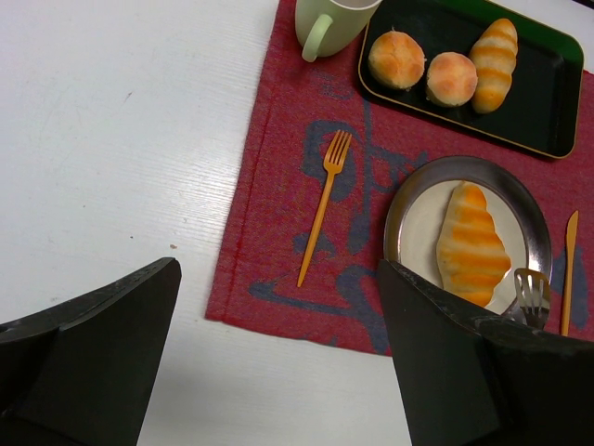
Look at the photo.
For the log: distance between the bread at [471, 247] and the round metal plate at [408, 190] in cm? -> 9.1 centimetres
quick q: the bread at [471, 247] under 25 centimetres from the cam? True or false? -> false
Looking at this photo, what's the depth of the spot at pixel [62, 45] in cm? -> 37.6 centimetres
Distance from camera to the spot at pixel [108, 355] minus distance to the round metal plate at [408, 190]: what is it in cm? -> -32.0 centimetres
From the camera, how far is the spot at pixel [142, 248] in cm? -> 36.9 centimetres
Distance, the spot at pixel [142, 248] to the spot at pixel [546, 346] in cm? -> 36.3 centimetres
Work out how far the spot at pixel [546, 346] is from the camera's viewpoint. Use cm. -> 6.1 centimetres
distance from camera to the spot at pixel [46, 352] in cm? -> 7.0 centimetres
